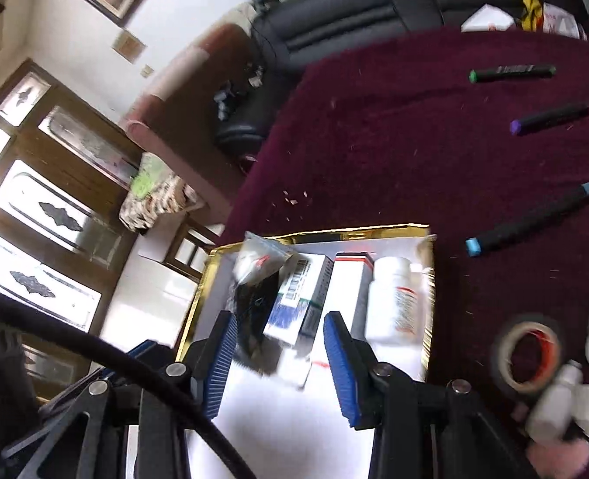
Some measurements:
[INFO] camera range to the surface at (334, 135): 34.9 cm
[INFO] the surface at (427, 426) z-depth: 6.2 cm
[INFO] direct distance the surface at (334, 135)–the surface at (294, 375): 30.0 cm
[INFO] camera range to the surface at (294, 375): 21.3 cm
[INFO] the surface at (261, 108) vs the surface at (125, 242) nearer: The surface at (261, 108)
